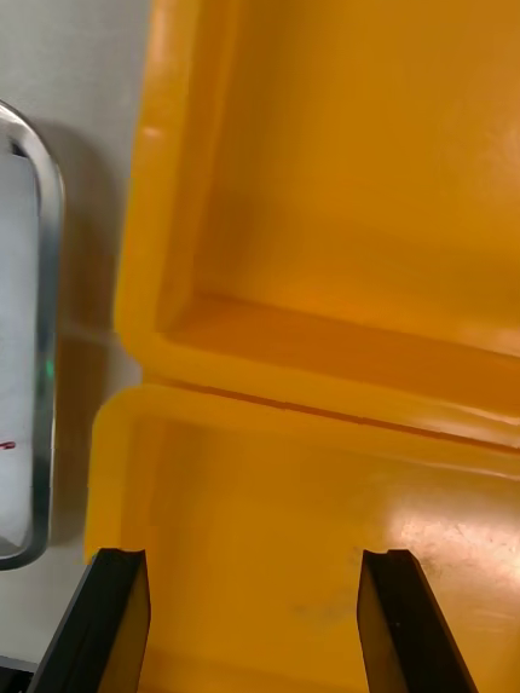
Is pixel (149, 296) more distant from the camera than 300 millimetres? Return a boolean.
false
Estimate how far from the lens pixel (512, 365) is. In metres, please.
0.237 metres
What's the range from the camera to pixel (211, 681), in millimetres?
352 millimetres
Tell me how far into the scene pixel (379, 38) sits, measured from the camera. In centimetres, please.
20.0 centimetres
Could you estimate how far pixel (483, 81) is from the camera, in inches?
8.0 inches
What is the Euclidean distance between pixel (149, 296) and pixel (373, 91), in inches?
5.3 inches
